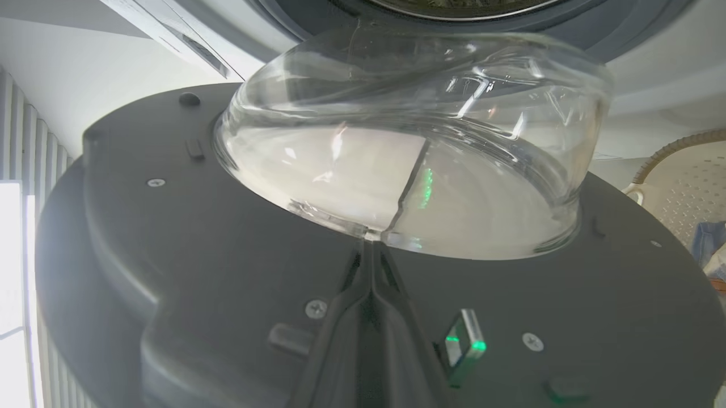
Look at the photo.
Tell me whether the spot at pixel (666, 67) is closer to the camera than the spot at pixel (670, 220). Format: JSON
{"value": true}
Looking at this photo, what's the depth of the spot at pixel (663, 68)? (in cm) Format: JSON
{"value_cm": 20.2}
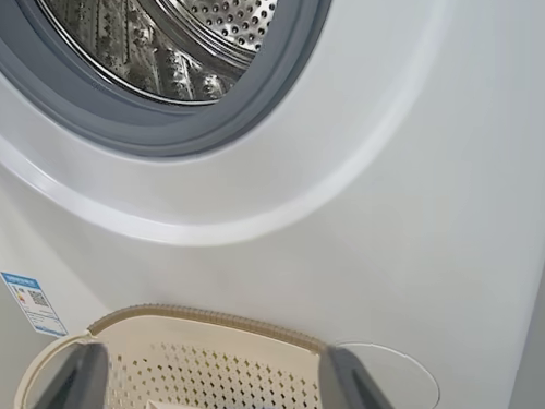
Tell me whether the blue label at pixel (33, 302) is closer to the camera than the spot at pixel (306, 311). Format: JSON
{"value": false}
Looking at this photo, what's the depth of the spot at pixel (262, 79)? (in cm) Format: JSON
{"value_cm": 36.4}
